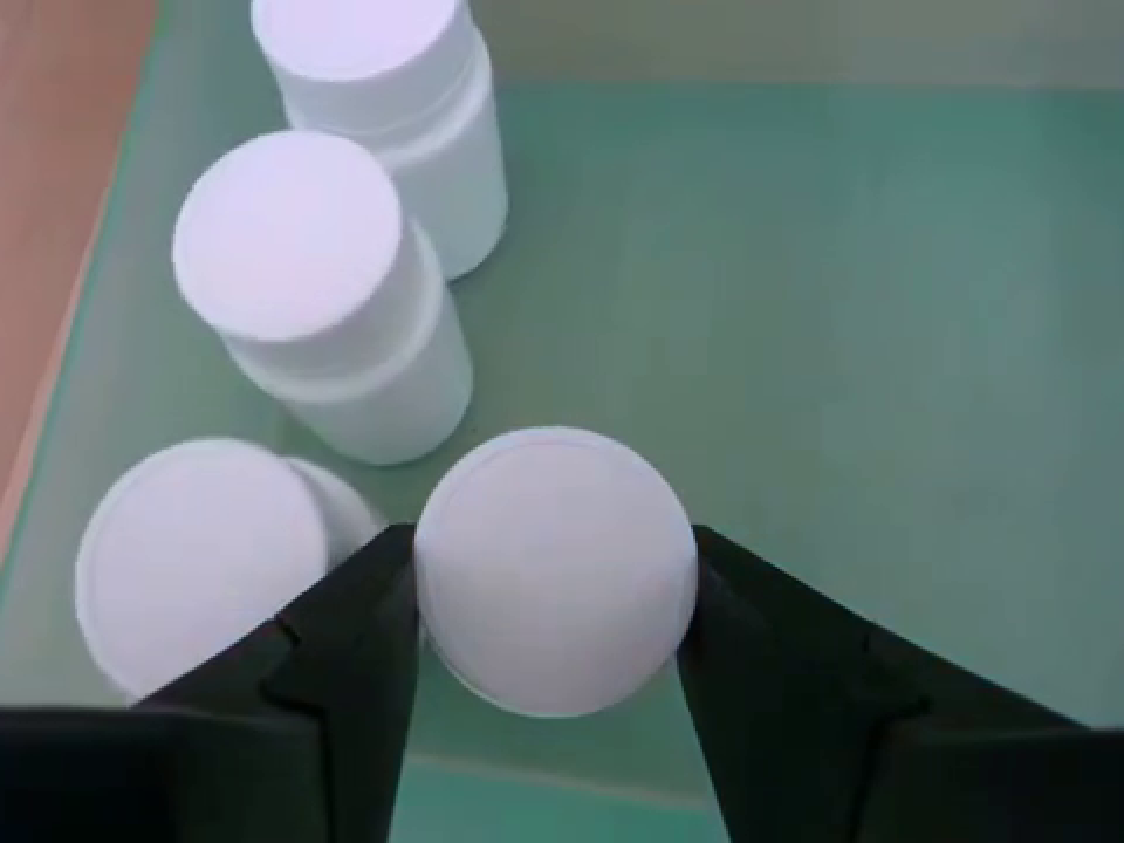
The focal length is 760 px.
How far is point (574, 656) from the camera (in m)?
0.091
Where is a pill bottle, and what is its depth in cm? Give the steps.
Location: (556, 570)
Endpoints: (556, 427), (556, 717)
Size in pixels = 717 - 427 = 290 px
Actual size ≈ 3.6 cm
Distance = focal length · actual size / size in pixels = 760 · 3.6 / 290 = 9.4 cm
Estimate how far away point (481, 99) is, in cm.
13.9
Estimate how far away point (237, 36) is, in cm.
21.7
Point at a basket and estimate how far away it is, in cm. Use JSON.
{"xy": [914, 307], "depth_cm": 17.0}
